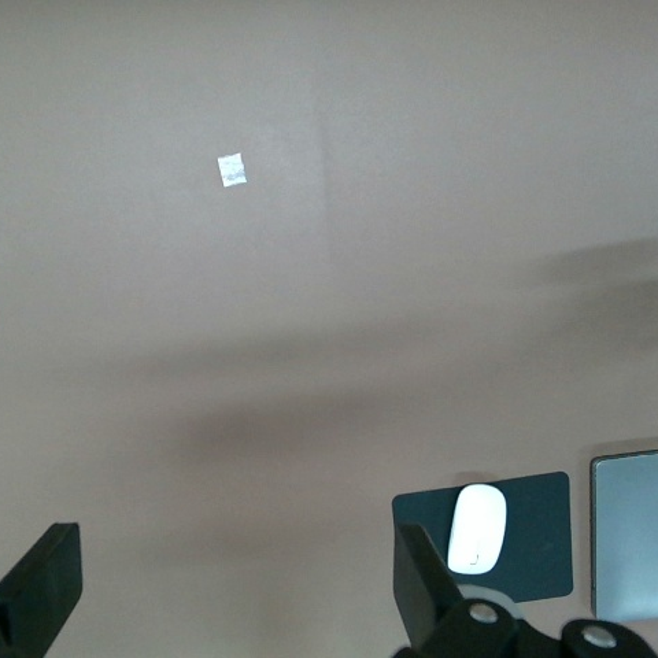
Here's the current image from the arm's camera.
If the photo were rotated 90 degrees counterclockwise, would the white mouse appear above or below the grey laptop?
below
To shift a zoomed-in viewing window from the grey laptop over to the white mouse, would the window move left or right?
left
